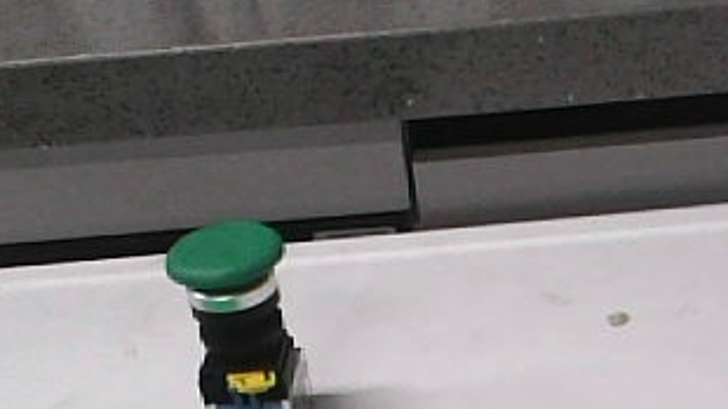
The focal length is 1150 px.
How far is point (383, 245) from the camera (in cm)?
53.8
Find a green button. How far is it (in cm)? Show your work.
Location: (226, 255)
Edges: (167, 257), (280, 257)
Apparent size = 280 - 167 = 113 px
Actual size: about 3.6 cm
Depth = focal length * actual size / apparent size = 1150 * 3.6 / 113 = 36.6 cm
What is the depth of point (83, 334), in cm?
49.3
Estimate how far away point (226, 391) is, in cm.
38.8
